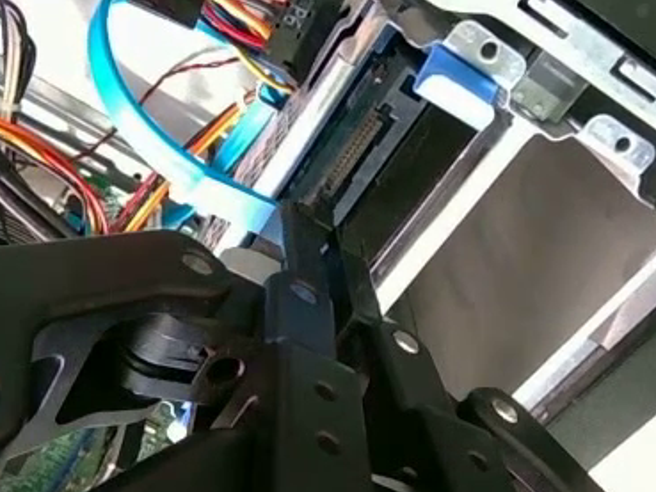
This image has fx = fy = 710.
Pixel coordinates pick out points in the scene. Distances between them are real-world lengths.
### How far would I have to move to get from point (390, 142) to point (258, 144) in a straight line?
Measured point to point, point (390, 142) and point (258, 144) are 6.4 cm apart.

### Tell me which of point (258, 144) and point (598, 412) sits nearer to the lens.
Of point (258, 144) and point (598, 412), the camera is closer to point (598, 412).

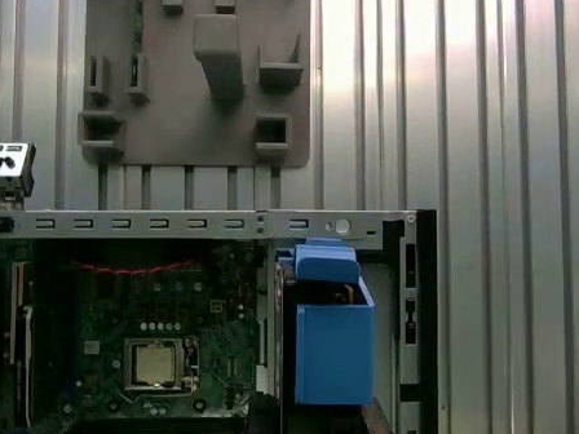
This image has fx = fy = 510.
### How far would I have to move to get from point (9, 269) to point (344, 76) in a straight line?
Measured point to point, point (9, 269) and point (344, 76) are 34.7 cm apart.

### Tell me which of point (48, 262) and point (162, 87) sits nearer to the lens.
Of point (48, 262) and point (162, 87), the camera is closer to point (48, 262).

